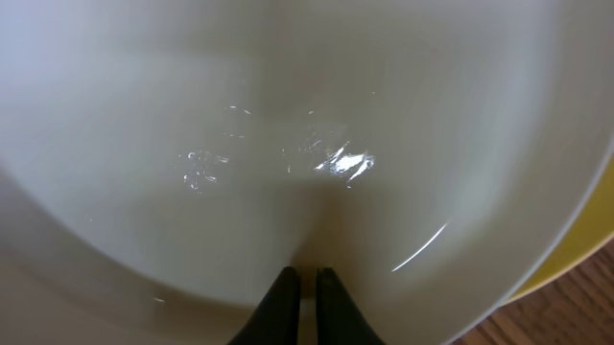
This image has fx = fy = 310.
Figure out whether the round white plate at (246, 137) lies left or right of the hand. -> left
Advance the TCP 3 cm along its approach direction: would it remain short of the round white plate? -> no
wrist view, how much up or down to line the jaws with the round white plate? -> 4 cm up
